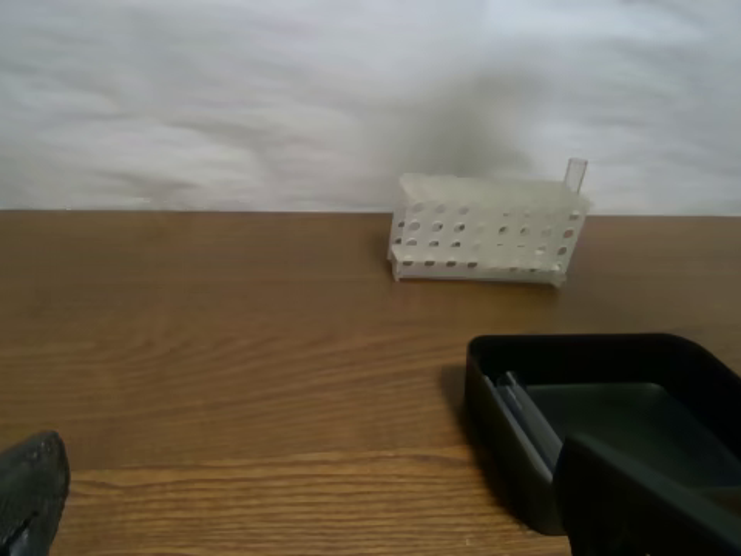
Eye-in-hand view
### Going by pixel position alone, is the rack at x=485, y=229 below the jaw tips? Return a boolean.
False

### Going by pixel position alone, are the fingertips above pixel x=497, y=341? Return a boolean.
False

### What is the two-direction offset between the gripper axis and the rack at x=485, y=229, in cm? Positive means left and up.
(-16.1, -9.7)

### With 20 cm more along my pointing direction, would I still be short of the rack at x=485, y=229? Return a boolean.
True

